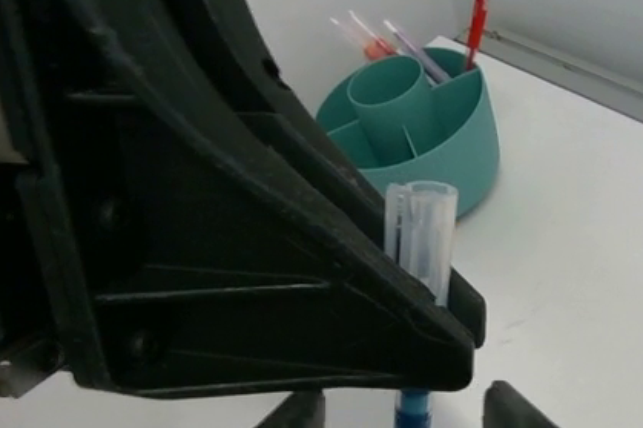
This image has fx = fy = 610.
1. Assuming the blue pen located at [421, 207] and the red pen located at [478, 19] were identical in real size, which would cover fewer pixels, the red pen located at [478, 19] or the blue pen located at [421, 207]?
the red pen
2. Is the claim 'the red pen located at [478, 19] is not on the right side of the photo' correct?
no
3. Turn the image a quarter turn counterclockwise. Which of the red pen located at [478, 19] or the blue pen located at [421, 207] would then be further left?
the red pen
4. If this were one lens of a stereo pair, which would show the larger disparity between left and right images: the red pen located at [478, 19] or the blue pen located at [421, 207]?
the blue pen
